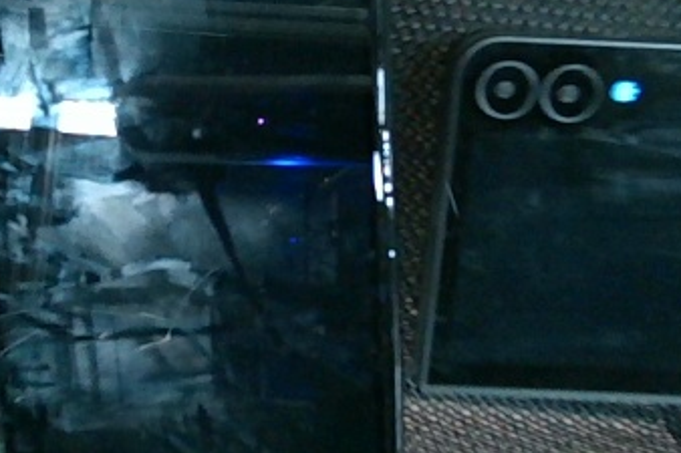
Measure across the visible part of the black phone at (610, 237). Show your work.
True size ~ 7.9 cm
Opposite edges: (602, 397), (621, 44)
Size in pixels = sqrt((621 - 602)**2 + (397 - 44)**2) = 354 px
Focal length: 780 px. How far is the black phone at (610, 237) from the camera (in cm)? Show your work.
Distance from the camera = focal length * true size / size in pixels = 780 * 7.9 / 354 = 17.4 cm
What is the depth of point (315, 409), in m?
0.13
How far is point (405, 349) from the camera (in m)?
0.18
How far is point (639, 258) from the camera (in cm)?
16.6
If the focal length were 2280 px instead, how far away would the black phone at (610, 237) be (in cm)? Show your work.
Distance from the camera = focal length * true size / size in pixels = 2280 * 7.9 / 354 = 50.9 cm
